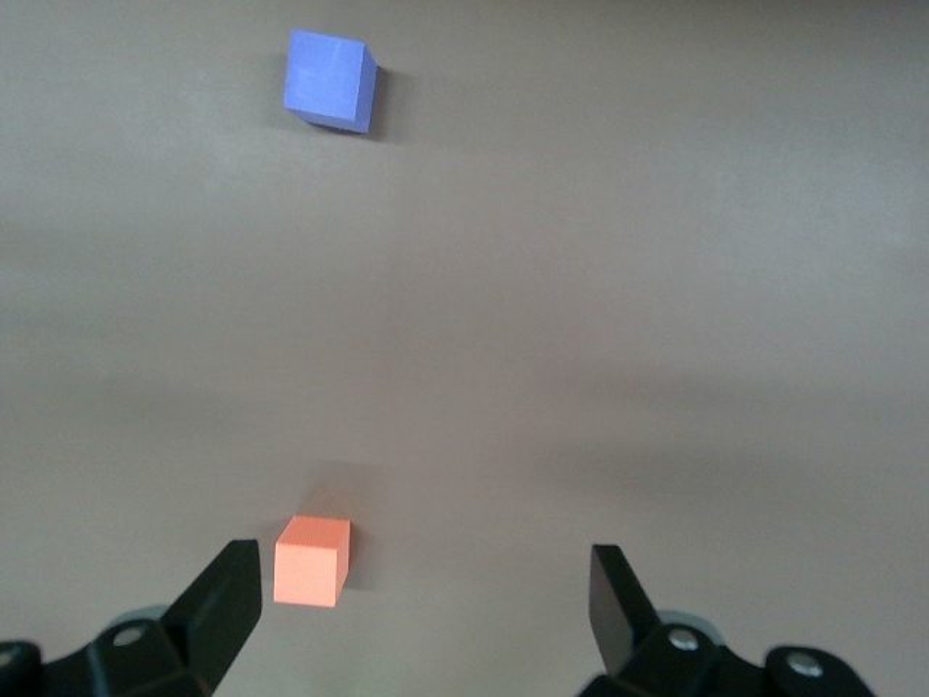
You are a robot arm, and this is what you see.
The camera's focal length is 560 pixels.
The in-plane displacement between the gripper axis and the blue block @ (330, 68) amounts to 9.8 cm left and 25.2 cm up.
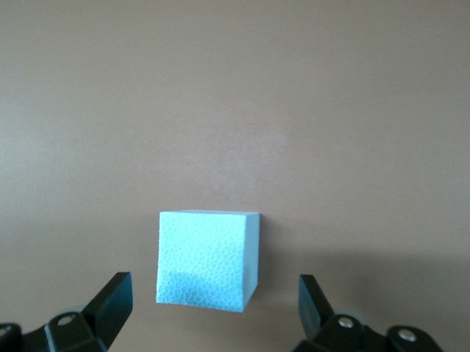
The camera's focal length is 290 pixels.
The in-plane displacement between the gripper axis and the light blue block @ (208, 247) amounts to 0.7 cm left and 1.2 cm up.
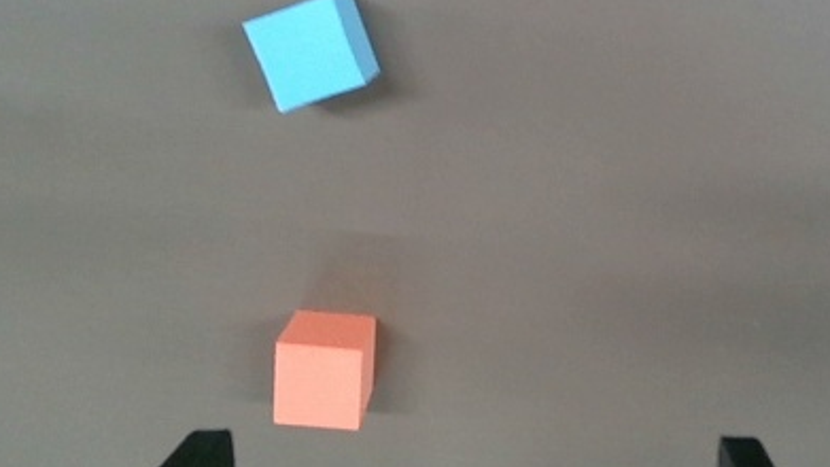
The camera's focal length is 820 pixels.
The in-plane displacement between the gripper axis and the blue block @ (313, 47) amounts to 12.8 cm left and 8.6 cm up.
